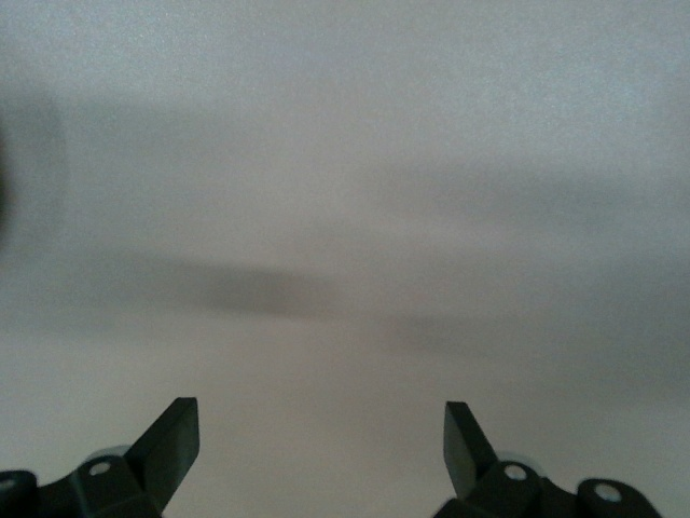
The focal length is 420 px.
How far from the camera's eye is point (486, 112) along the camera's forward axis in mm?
233

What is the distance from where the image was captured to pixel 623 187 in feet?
0.82

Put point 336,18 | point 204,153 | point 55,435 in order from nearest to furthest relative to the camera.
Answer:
point 336,18, point 204,153, point 55,435

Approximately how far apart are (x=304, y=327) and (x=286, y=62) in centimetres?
16.1

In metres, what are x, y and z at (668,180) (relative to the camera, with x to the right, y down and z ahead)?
(0.192, -0.050, 0.248)

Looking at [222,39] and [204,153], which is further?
[204,153]

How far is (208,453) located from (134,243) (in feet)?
0.56

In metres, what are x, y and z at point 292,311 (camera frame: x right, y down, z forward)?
(-0.037, 0.031, 0.275)

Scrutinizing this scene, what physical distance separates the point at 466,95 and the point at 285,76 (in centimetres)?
10.0

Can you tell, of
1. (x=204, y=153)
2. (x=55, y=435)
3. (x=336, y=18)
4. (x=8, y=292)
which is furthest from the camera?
(x=55, y=435)

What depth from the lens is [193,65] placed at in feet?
0.73

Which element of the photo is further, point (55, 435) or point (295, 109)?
point (55, 435)

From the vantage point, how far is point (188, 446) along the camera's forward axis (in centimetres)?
14.2

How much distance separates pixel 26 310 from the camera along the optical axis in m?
0.27

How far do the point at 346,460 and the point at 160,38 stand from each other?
0.31m

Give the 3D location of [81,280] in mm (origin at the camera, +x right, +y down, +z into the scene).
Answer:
(-172, 11, 267)

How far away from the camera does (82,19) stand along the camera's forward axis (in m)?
0.21

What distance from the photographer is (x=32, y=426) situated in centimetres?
30.9

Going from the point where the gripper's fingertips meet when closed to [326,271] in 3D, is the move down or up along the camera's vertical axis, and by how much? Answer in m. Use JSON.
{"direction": "up", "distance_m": 0.057}

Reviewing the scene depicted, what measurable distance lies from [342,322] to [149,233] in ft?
0.44

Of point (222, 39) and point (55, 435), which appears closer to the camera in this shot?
point (222, 39)

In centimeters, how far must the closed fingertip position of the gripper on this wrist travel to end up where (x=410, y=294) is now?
12.6

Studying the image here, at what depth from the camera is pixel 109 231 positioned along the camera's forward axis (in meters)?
0.26

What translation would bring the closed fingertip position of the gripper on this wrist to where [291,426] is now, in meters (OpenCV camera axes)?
(-0.032, 0.059, 0.146)

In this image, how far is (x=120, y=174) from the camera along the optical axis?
0.797 feet

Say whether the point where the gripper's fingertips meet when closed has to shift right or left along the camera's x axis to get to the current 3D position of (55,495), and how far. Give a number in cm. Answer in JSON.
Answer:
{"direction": "left", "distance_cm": 6.1}

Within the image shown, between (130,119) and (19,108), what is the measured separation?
0.199 feet
